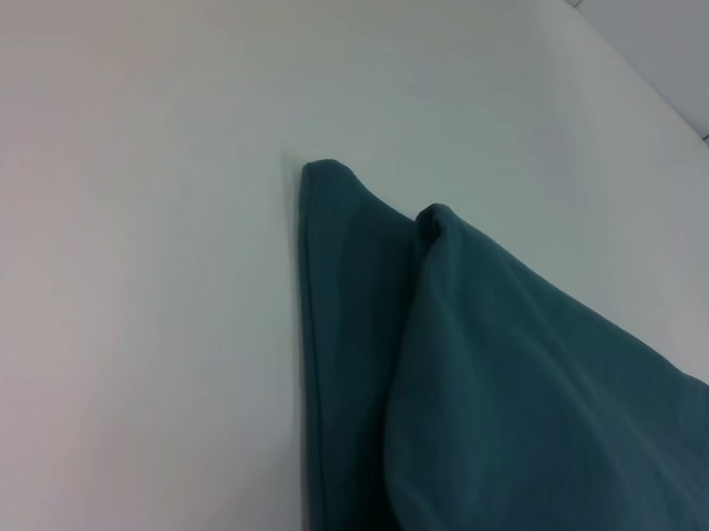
Q1. From the camera's point of view, which is nearer: point (548, 376) or point (656, 69)?
A1. point (548, 376)

Q2. Which lies at the greater depth: point (20, 336) or point (697, 283)?
A2. point (697, 283)

Q3. Find the distance between point (534, 54) and the camera. Report lengths in centimeters. Digits only.
A3. 68.4

